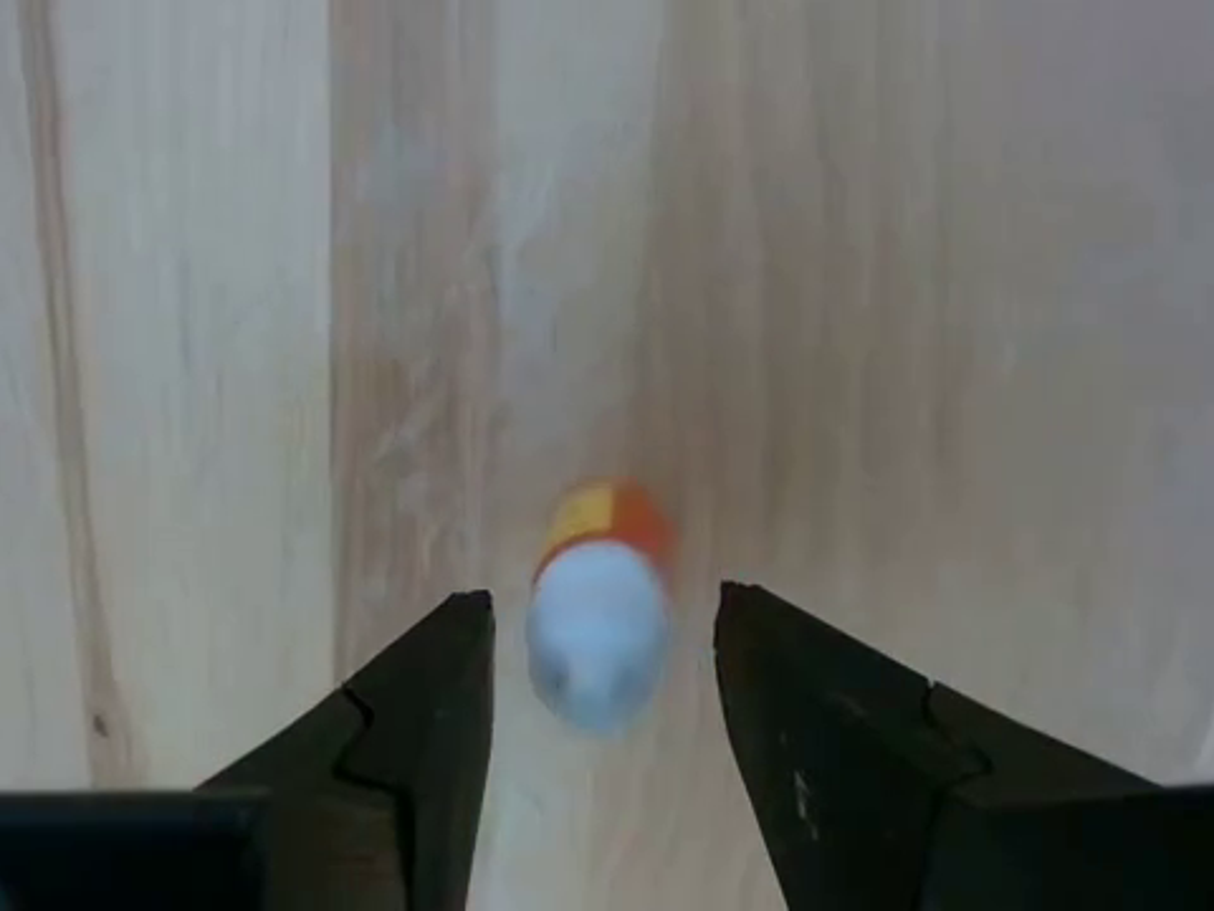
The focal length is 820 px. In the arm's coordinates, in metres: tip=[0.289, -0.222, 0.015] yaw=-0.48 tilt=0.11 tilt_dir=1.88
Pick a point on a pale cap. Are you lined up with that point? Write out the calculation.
Pale cap: pixel (598, 621)
Going straight down, the gripper lands at: (598, 606)
Gap right in the picture ~ 0.000 m
Gap up in the picture ~ 0.004 m
Picture right, in the arm's axes = (cos(yaw), sin(yaw)) = (cos(-0.48), sin(-0.48)) = (0.887, -0.462)
Picture up, in the arm's axes = (-sin(yaw), cos(yaw)) = (0.462, 0.887)
Move = gap right * picture right + gap up * picture up = 0.000 * (0.887, -0.462) + 0.004 * (0.462, 0.887) = (0.002, 0.004) m
Target = tip + move = (0.289, -0.222) + (0.002, 0.004) = (0.291, -0.218) m
Length of the move = sqrt(0.002**2 + 0.004**2) = 0.004 m
Lined up (within 0.02 m)? 0.004 < 0.02, so yes
